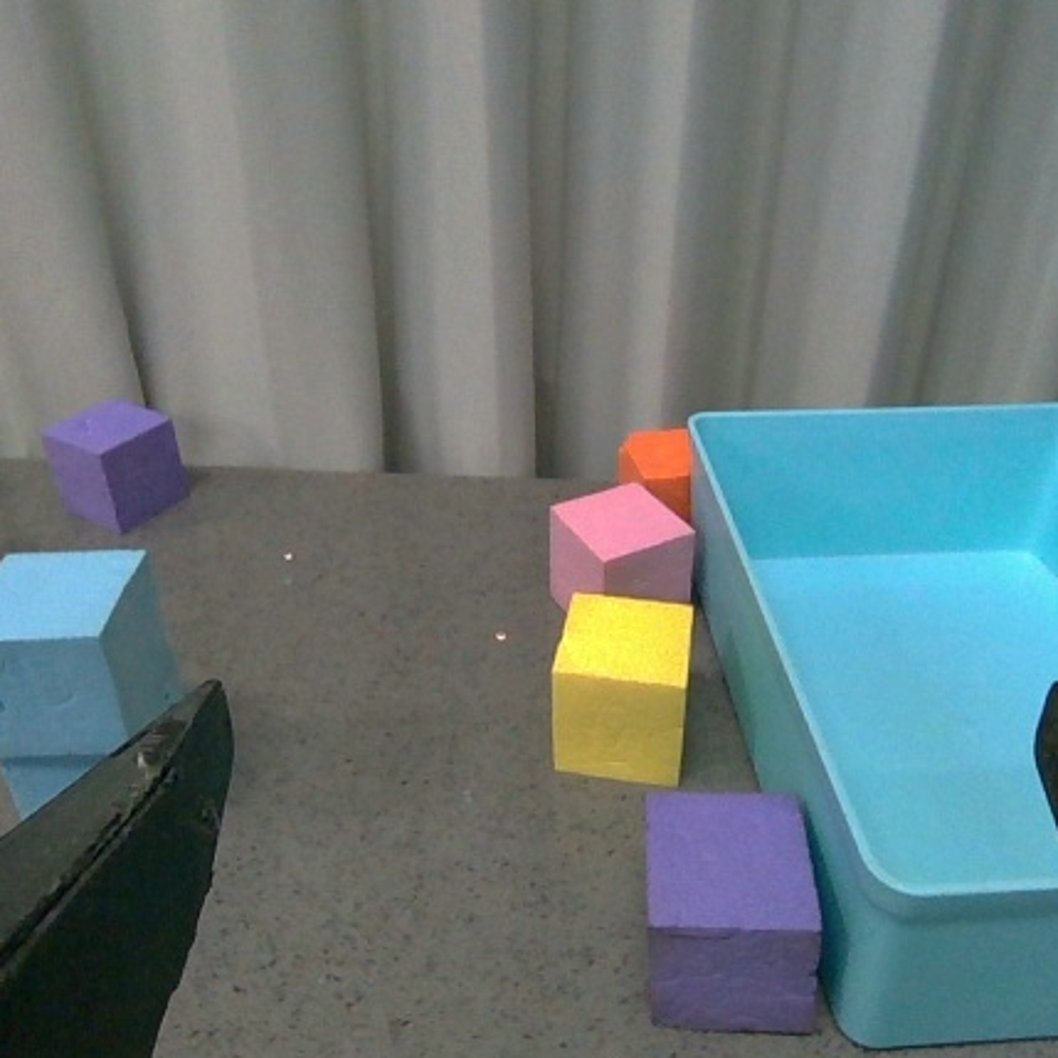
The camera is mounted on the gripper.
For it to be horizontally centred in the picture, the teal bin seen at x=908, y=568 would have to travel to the left.
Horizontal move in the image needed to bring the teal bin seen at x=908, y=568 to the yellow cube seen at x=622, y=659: left.
